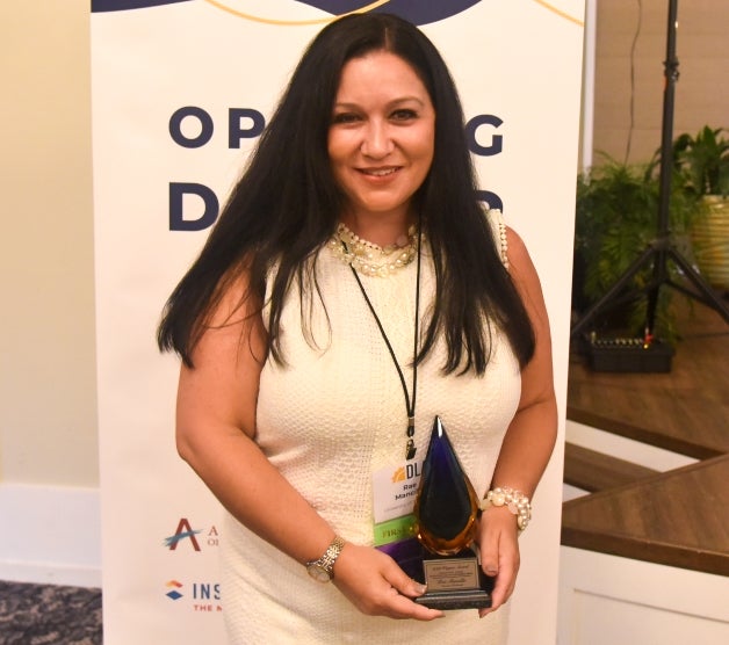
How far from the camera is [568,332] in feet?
5.52

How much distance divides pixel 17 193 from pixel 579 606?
1.86 meters

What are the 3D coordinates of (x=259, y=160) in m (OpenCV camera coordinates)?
(-0.13, -0.21, 1.16)

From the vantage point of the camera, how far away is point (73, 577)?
107 inches

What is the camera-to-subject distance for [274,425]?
3.73ft

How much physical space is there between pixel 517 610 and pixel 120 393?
889mm

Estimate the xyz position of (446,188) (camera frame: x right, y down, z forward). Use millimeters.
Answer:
(106, -174, 1190)

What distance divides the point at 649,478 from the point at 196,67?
146cm

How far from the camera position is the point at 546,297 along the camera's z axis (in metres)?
1.70

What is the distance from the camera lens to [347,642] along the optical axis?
1.19 metres

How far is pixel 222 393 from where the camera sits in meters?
1.14

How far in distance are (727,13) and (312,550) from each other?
13.4 ft

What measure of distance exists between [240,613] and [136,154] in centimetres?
93

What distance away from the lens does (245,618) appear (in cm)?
121

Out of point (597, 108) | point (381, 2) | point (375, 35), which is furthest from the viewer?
point (597, 108)

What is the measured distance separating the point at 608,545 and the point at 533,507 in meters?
0.33

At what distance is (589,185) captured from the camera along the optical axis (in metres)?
3.36

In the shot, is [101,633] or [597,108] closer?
[101,633]

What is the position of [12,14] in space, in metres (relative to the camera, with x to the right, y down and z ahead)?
(-0.97, -0.85, 2.51)

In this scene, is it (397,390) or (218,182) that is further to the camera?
(218,182)

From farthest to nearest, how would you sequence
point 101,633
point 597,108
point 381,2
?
point 597,108 > point 101,633 > point 381,2

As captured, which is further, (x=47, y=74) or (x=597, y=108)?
(x=597, y=108)

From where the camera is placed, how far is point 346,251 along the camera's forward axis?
1.19 m
